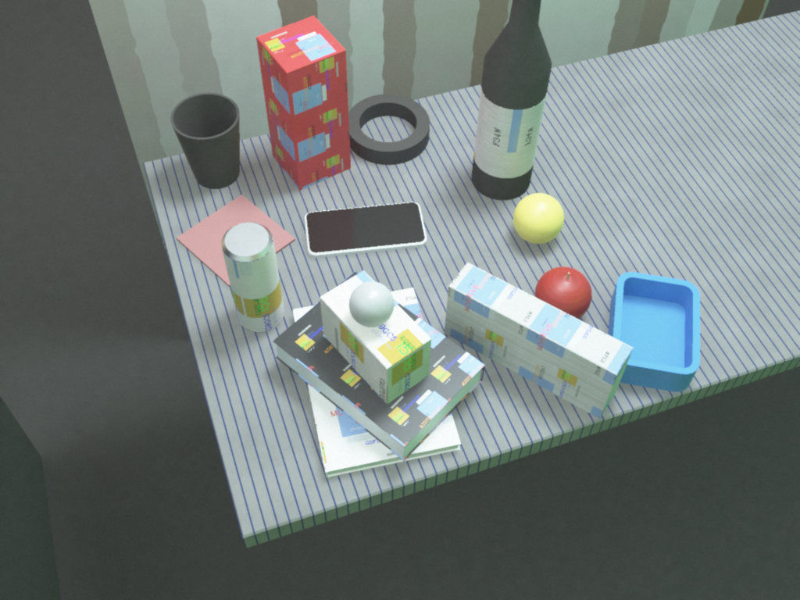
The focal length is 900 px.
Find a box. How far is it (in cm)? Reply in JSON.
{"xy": [306, 101], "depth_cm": 104.0}
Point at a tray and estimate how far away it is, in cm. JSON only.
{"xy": [657, 330], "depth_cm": 102.2}
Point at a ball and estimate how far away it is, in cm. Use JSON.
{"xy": [371, 304], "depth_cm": 85.0}
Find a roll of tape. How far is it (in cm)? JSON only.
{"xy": [388, 149], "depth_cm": 115.7}
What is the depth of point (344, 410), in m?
0.941
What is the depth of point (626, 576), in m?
1.519
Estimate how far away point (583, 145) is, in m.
1.201
